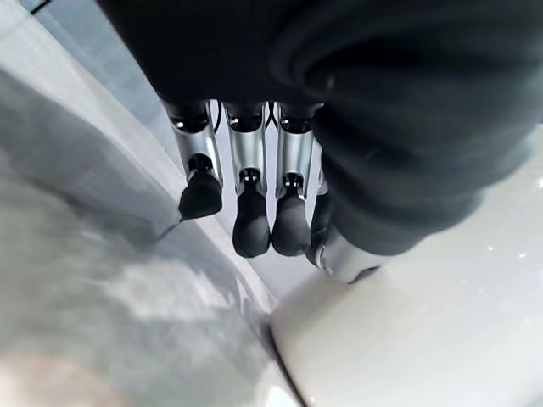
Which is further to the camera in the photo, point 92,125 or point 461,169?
point 92,125

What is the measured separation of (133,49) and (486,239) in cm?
14.6

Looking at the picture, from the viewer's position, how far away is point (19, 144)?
0.062m

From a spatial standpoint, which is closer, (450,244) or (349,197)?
(349,197)

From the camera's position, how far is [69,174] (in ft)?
0.242

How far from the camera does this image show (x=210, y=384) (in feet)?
0.224

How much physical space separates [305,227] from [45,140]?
9.5 centimetres

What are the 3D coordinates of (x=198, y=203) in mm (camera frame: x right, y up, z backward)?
(-37, 8, -124)

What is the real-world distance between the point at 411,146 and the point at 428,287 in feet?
0.262

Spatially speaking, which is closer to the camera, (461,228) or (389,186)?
(389,186)

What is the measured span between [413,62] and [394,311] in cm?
9.0

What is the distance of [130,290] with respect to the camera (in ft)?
0.210

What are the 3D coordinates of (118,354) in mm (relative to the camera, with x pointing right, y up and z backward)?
(-28, -24, -47)

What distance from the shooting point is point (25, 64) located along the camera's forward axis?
98mm

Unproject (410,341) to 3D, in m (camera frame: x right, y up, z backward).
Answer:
(0.049, -0.045, -0.098)

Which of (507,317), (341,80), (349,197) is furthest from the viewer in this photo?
(507,317)

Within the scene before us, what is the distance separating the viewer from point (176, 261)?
0.332 ft

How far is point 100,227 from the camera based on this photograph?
2.77 inches

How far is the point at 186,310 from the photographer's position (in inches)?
3.26

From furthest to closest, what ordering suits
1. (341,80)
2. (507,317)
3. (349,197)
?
(507,317) → (349,197) → (341,80)

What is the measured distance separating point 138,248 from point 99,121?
0.099 m

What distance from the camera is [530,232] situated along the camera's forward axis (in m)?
0.115

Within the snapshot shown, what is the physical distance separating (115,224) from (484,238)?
146mm
